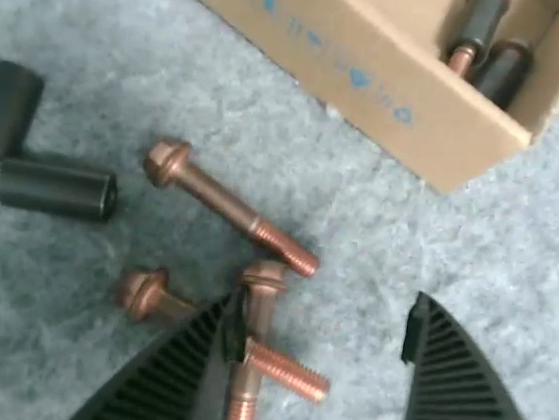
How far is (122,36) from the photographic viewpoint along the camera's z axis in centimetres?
18.7

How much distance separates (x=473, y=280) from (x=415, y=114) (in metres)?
0.074

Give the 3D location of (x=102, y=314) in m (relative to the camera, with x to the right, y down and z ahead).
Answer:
(-0.060, 0.035, 0.151)

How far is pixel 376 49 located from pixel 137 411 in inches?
5.32

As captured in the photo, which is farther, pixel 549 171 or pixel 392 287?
pixel 549 171

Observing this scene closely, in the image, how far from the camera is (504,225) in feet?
0.649

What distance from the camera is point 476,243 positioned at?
0.629 feet

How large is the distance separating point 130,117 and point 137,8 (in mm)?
52

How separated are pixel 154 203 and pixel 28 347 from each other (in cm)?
6.3

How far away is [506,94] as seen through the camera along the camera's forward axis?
0.203 m

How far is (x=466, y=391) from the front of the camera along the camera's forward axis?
86 millimetres

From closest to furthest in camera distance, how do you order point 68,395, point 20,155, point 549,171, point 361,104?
point 68,395
point 20,155
point 361,104
point 549,171

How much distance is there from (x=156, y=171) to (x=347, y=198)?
0.252ft

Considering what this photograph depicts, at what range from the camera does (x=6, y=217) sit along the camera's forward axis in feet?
0.506

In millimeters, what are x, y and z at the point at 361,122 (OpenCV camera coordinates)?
(35, -37, 190)

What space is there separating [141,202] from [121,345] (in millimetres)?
51

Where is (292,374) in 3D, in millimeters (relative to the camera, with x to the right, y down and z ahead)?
(4, 54, 145)

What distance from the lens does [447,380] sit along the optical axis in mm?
90

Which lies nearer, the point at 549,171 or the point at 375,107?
the point at 375,107

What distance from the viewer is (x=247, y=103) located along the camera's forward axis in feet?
0.623

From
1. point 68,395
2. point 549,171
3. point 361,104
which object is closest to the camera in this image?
point 68,395

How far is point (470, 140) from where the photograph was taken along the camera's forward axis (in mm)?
163

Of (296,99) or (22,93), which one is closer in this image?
(22,93)
